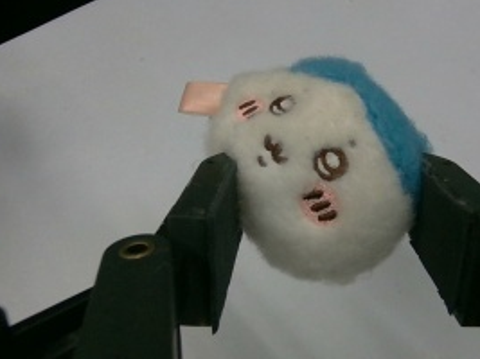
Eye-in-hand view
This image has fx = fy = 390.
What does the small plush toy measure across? ~3.7 centimetres
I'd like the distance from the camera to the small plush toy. ~7.4 centimetres
